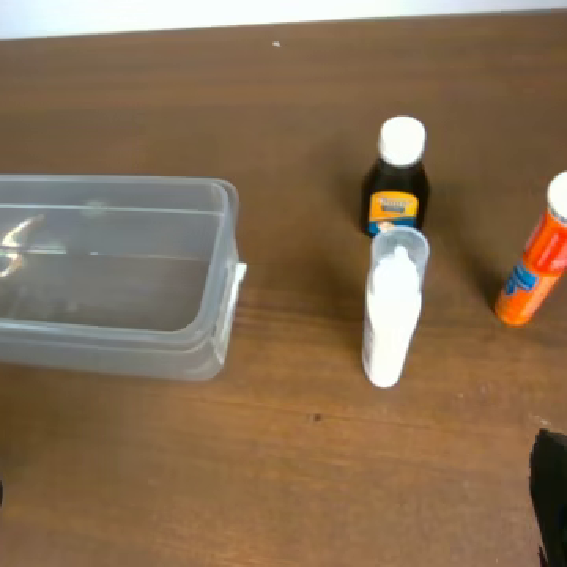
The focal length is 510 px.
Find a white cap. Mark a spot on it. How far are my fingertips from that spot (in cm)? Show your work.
Where the fingertips would meet: at (243, 469), depth ≈ 9.5 cm
White cap: at (403, 134), depth ≈ 35.8 cm
Ahead = object depth - fingertip depth = 35.8 - 9.5 = 26.3 cm
Right of the fingertips ≈ 11.2 cm
Down from the fingertips ≈ -13.8 cm
Distance = sqrt(ahead^2 + right^2 + down^2) = sqrt(26.3^2 + 11.2^2 + (-13.8)^2) = 31.7 cm
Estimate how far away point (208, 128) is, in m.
0.558
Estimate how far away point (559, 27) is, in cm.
56.0
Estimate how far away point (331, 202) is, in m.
0.478
